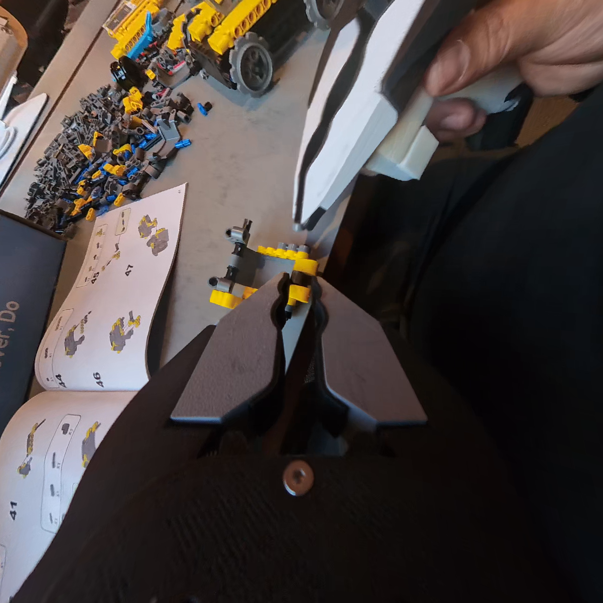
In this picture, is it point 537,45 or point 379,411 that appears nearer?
point 379,411

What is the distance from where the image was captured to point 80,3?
121.20 inches

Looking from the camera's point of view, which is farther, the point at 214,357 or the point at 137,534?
the point at 214,357

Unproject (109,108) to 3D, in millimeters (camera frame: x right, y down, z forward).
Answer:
(-260, -262, 343)

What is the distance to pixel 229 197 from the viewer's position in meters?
0.208

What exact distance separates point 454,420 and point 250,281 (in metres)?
0.134

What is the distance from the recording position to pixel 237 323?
0.316 feet

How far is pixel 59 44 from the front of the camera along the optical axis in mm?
1701

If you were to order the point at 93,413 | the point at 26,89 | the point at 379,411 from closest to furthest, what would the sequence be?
the point at 379,411 → the point at 93,413 → the point at 26,89

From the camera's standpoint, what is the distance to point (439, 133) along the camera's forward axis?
0.157 meters

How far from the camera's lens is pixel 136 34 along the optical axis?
0.353 m

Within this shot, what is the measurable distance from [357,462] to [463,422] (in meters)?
0.032

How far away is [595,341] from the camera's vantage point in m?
0.089

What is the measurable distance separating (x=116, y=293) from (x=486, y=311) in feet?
0.860

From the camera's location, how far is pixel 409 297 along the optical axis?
0.215 meters

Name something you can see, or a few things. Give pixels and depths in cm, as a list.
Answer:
- open instruction booklet (130, 261): 22.8 cm
- partly built yellow vehicle (235, 42): 19.6 cm
- small grey pin (296, 227): 14.7 cm

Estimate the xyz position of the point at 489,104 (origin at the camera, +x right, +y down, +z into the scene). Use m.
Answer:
(0.109, -0.114, 0.147)

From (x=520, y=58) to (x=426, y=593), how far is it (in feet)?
0.694
